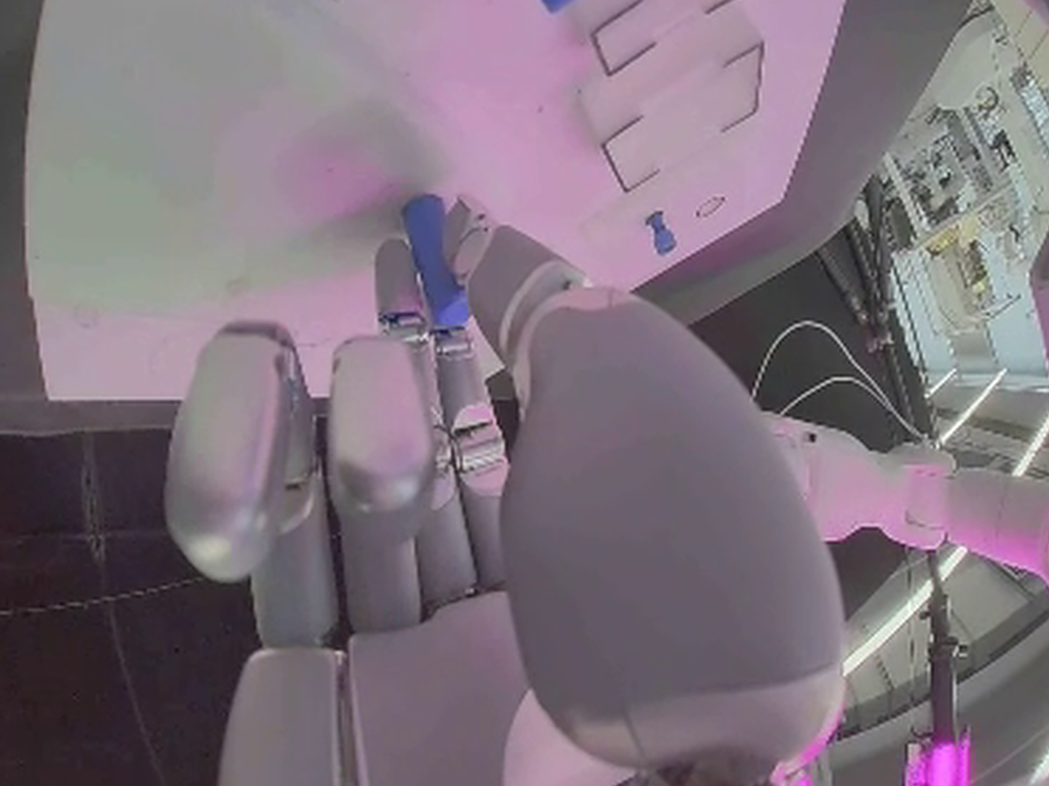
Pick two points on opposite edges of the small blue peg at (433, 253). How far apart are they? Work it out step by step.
Real size ≈ 4.3 cm
Opposite edges: (420, 199), (452, 327)
Size in the image = sqrt((452 - 420)^2 + (327 - 199)^2) = 132 px
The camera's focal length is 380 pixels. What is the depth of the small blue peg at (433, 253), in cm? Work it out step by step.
Distance = focal length * real size / size in the image = 380 * 4.3 / 132 = 12.4 cm
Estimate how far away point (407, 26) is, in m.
0.083
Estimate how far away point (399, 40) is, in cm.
8.5
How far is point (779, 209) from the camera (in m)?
0.331
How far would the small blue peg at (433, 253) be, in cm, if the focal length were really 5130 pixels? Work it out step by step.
Distance = focal length * real size / size in the image = 5130 * 4.3 / 132 = 167.1 cm
